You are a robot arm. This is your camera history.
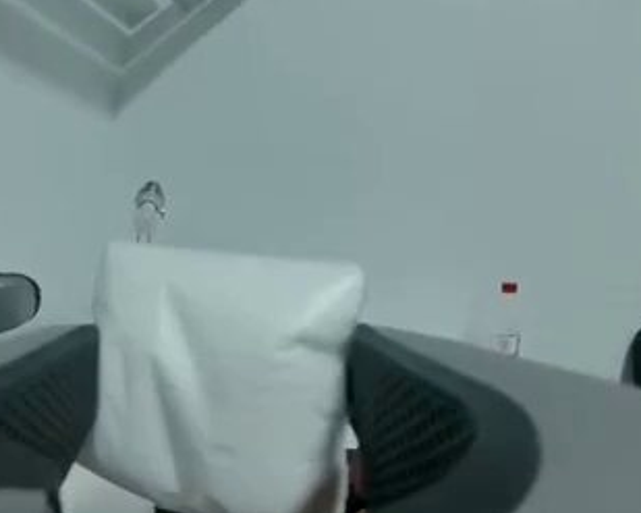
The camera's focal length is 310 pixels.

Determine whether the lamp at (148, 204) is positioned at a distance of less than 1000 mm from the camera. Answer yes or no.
Yes.
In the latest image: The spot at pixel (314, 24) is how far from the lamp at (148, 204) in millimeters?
716 mm.
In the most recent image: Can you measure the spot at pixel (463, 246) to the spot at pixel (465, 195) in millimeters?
117 mm.
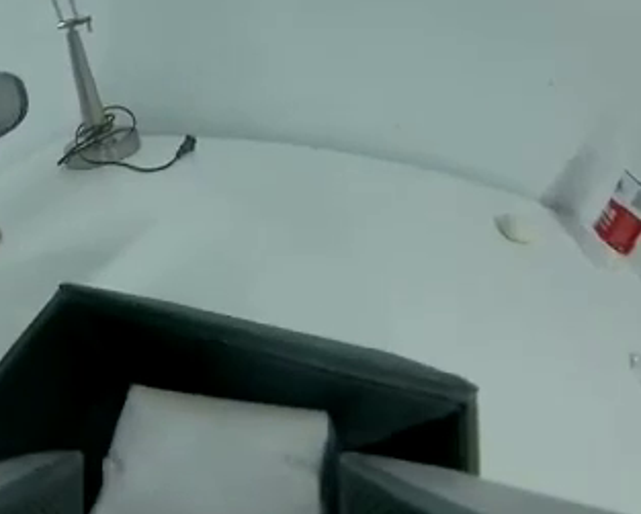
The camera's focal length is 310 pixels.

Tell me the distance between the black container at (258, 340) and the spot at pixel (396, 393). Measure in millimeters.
60 mm.
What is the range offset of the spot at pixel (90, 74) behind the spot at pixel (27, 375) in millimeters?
312 mm.
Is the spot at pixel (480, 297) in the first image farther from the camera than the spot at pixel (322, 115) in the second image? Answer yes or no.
Yes.
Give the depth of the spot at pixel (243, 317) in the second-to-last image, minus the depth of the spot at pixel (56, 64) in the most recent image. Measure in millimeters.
-438 mm.
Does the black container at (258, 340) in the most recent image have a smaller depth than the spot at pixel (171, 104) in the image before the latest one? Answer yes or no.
Yes.
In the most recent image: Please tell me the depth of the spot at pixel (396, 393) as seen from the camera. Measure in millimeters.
123 mm.
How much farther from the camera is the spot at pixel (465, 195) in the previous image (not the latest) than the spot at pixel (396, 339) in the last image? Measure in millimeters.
512 mm.
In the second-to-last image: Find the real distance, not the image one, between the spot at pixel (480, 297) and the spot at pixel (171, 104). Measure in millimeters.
1020 mm.
